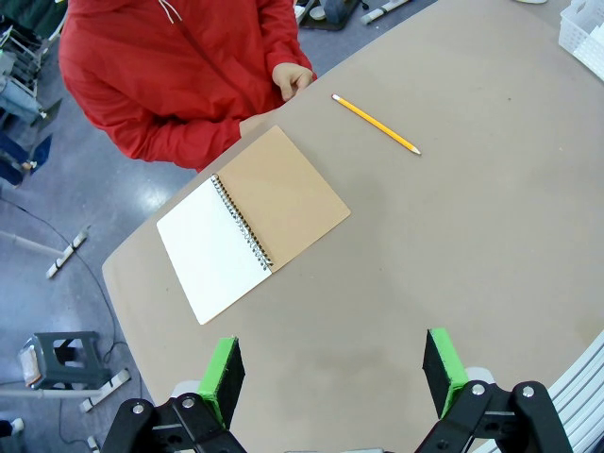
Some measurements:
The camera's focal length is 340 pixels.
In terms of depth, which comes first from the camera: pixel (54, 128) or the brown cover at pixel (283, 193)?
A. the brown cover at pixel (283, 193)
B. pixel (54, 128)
A.

